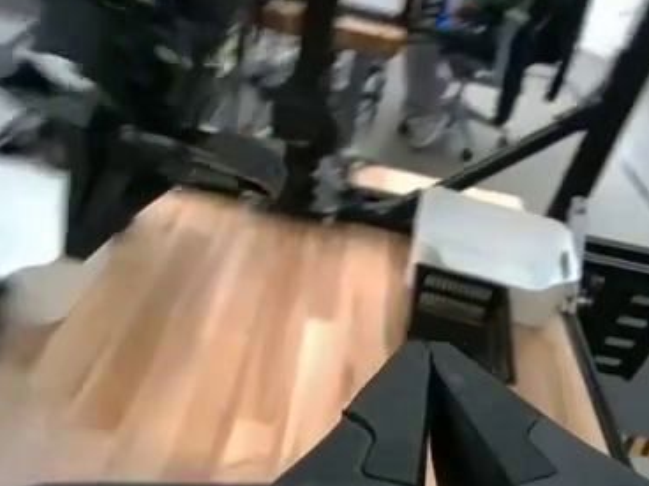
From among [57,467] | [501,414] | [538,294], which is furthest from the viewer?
[538,294]

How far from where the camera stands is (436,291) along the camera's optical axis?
0.66 metres

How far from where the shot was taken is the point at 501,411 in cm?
7.1

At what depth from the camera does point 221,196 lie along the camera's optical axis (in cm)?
80.4

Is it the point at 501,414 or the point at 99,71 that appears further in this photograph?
the point at 99,71

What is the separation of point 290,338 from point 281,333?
0.039 feet

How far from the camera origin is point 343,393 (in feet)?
1.80

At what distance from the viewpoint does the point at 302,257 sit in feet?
2.36

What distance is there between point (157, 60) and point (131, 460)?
307mm

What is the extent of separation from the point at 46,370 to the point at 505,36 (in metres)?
2.53

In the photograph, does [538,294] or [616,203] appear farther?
[616,203]

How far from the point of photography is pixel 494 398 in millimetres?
76

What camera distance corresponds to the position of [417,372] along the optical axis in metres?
0.09

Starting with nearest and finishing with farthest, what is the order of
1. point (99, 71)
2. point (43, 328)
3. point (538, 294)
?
1. point (99, 71)
2. point (43, 328)
3. point (538, 294)

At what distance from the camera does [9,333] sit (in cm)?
54.4

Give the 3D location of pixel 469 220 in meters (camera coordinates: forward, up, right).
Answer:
(0.716, 0.028, 0.186)

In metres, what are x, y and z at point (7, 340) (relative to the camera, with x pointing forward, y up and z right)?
(0.537, -0.089, -0.283)

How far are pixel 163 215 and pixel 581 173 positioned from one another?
54.2cm

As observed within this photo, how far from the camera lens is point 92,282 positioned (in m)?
0.61

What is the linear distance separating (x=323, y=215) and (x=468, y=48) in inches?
84.98

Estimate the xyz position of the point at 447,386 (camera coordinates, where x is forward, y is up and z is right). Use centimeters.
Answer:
(8.1, -2.1, 1.8)

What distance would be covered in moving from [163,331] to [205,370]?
0.211 feet

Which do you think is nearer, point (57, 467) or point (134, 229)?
point (57, 467)
